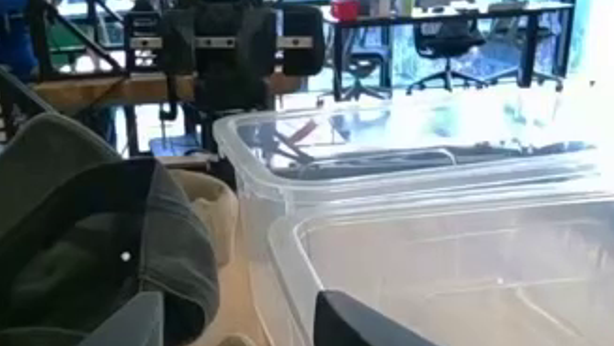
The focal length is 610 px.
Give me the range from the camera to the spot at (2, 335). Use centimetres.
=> Measured from the camera, the spot at (2, 335) is 34.5 cm away.
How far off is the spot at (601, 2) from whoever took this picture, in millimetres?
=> From where the picture was taken, the spot at (601, 2) is about 4581 mm away.
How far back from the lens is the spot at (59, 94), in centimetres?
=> The camera sees the spot at (59, 94) at a depth of 172.1 cm.
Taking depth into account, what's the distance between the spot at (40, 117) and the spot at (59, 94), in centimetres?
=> As the crow flies, the spot at (40, 117) to the spot at (59, 94) is 132.5 cm.
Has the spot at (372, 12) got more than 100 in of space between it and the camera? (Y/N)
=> Y
